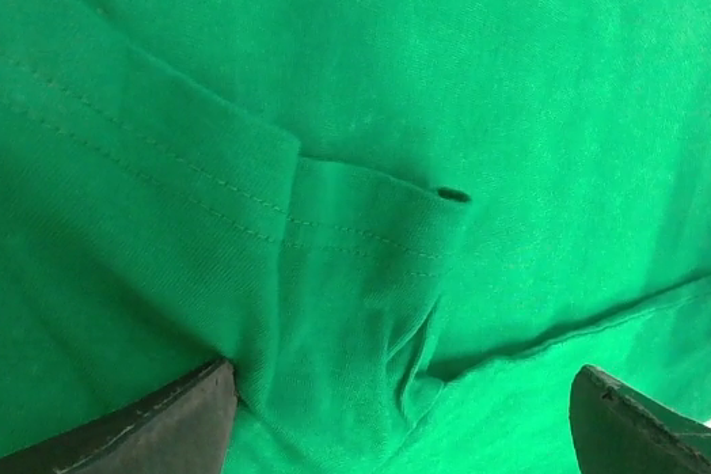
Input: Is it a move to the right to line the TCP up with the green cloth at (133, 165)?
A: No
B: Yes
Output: A
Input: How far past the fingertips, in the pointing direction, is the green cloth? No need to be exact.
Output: 17 mm
